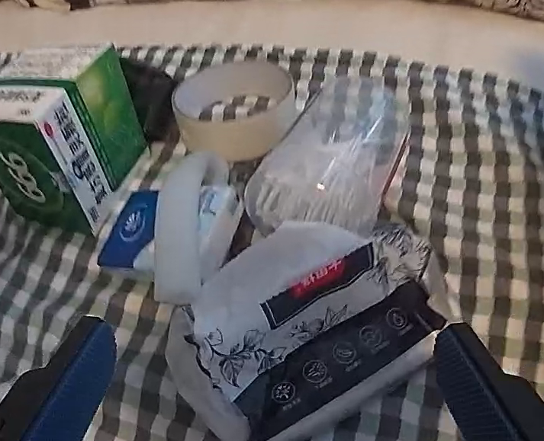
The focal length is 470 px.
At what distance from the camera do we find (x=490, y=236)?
0.24 metres

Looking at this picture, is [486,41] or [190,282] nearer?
[190,282]

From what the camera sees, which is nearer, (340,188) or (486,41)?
(340,188)

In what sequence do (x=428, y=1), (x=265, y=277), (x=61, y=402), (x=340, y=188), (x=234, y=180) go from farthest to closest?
(x=428, y=1) → (x=234, y=180) → (x=340, y=188) → (x=265, y=277) → (x=61, y=402)

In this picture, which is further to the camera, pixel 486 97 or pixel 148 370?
pixel 486 97

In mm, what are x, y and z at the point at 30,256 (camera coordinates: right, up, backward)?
(-152, -24, -270)

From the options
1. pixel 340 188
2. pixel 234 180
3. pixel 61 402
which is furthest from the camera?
pixel 234 180

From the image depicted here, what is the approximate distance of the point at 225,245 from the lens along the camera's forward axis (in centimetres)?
22.9

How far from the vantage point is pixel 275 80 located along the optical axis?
0.32 meters

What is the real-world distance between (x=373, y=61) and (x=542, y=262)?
193mm

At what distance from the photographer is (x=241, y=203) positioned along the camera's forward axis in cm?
24.6

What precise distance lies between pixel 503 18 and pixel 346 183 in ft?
1.03

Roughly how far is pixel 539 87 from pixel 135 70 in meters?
0.31

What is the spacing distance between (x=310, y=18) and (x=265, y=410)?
0.35 meters

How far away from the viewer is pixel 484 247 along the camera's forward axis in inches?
9.28

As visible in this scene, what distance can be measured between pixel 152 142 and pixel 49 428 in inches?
10.74

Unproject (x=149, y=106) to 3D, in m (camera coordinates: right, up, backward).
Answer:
(-0.084, 0.078, -0.309)

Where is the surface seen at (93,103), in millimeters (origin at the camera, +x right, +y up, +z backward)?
(-100, 65, -245)

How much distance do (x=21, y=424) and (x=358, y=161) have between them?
18.0cm

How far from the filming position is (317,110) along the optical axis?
9.26 inches

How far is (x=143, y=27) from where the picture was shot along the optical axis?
1.448ft

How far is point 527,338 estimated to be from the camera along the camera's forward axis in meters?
0.20

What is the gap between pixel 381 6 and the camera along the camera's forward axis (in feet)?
1.35
